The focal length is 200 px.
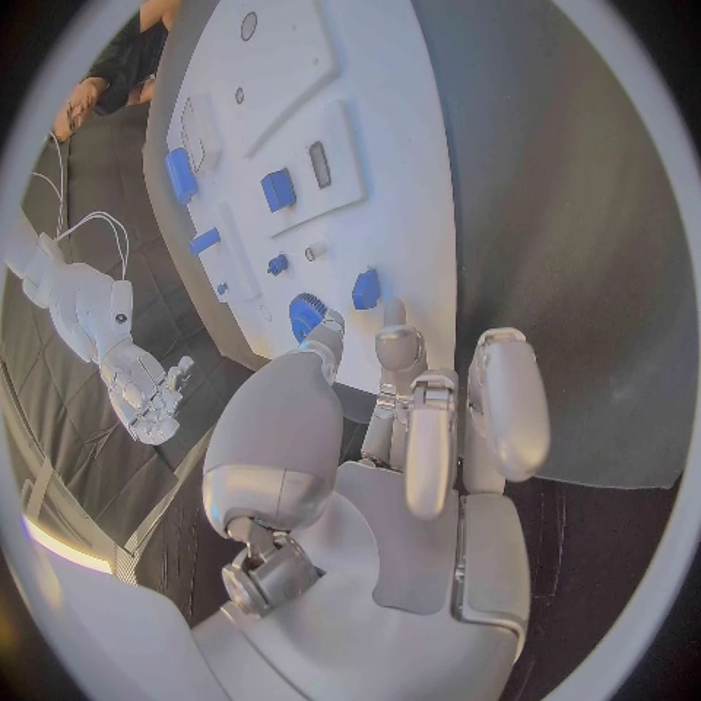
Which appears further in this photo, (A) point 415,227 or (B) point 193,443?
(B) point 193,443

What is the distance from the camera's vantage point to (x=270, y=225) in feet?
0.524

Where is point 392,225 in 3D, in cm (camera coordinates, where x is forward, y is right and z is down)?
(11.5, 2.4, -6.4)

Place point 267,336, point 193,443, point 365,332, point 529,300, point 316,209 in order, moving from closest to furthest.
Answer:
1. point 529,300
2. point 316,209
3. point 365,332
4. point 267,336
5. point 193,443

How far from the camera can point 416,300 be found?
0.439ft

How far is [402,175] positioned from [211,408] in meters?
1.324

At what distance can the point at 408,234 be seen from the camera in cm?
11.2

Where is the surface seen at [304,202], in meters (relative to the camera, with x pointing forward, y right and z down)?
(0.129, -0.036, -0.088)

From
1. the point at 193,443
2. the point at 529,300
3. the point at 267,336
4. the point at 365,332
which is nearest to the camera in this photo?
the point at 529,300

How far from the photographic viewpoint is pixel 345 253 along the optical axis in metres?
0.144

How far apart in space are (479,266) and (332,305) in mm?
126

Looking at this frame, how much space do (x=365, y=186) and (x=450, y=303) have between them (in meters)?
0.081

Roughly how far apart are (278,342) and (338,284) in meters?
0.166

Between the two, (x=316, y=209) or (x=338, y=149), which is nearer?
(x=338, y=149)

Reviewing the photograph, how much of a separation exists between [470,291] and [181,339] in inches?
47.51

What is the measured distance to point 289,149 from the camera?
0.110 metres

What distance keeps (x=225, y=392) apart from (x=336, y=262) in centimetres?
125.3

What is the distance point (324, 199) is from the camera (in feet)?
0.393

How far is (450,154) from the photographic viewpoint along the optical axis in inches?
3.13

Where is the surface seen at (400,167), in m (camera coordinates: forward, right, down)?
(0.092, 0.027, -0.083)

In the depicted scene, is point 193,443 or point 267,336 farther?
point 193,443

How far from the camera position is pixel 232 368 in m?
1.122

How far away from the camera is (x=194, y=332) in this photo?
2.911ft
